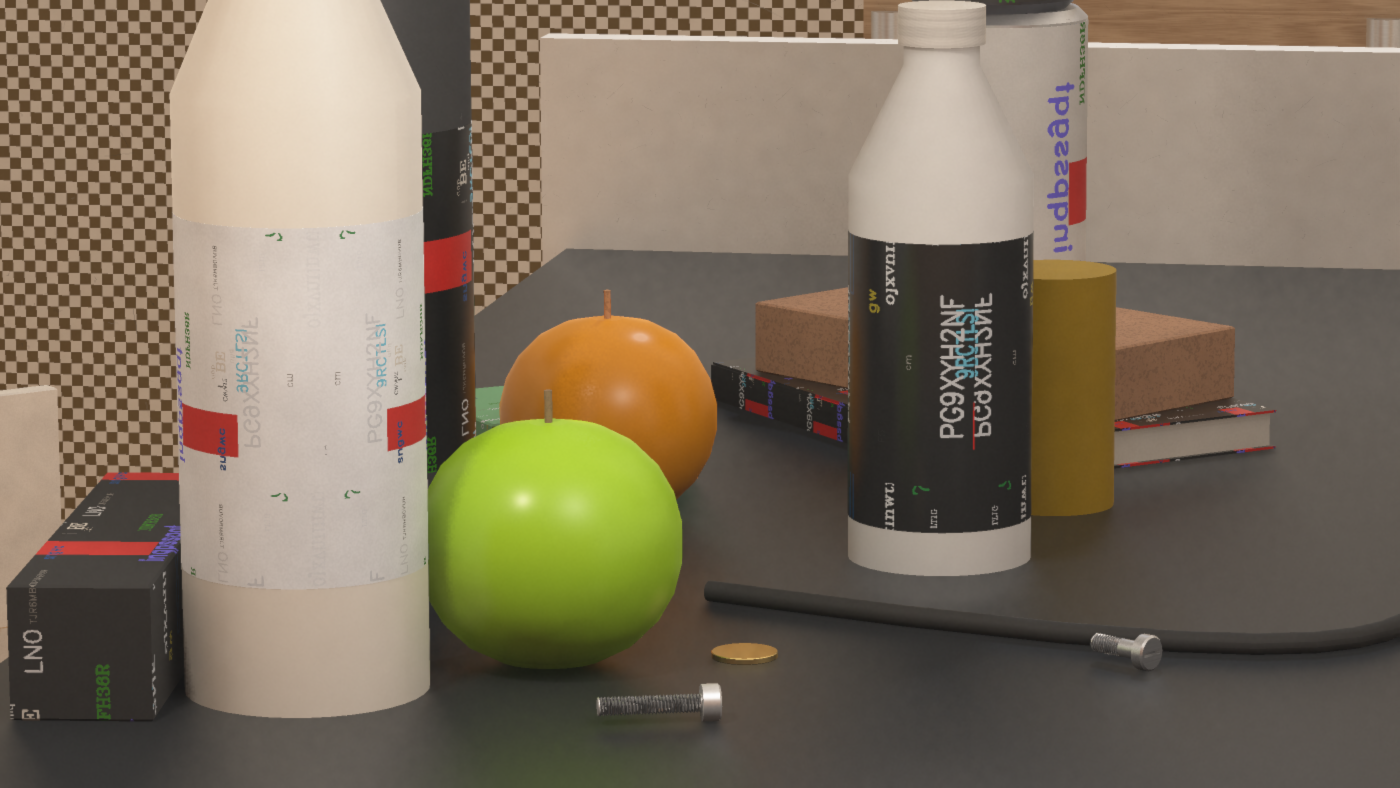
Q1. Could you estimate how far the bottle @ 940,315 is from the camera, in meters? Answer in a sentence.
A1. The camera is 1.61 metres from the bottle @ 940,315.

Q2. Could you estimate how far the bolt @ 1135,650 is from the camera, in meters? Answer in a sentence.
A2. The camera is 1.49 metres from the bolt @ 1135,650.

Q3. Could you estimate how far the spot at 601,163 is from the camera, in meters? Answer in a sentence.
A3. The camera is 2.32 metres from the spot at 601,163.

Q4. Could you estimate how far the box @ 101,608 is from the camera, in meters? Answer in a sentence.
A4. The camera is 1.43 metres from the box @ 101,608.

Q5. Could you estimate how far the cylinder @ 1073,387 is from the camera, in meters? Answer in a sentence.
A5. The camera is 1.71 metres from the cylinder @ 1073,387.

